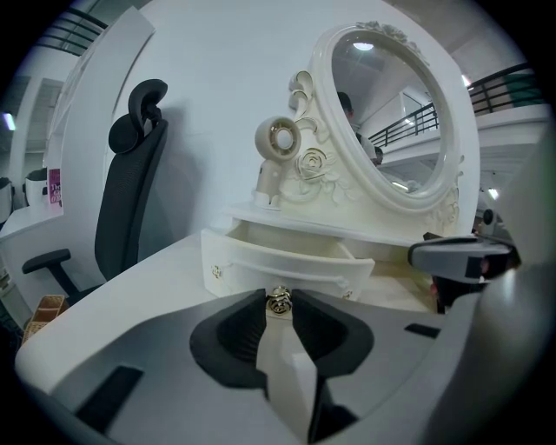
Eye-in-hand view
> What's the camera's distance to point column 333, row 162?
Point column 333, row 162 sits about 10.1 inches away.
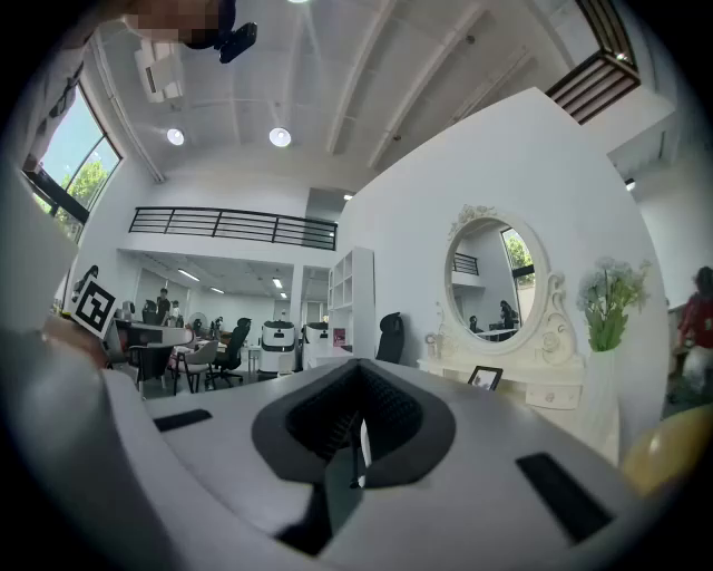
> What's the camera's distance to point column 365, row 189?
Point column 365, row 189 sits about 97.1 inches away.
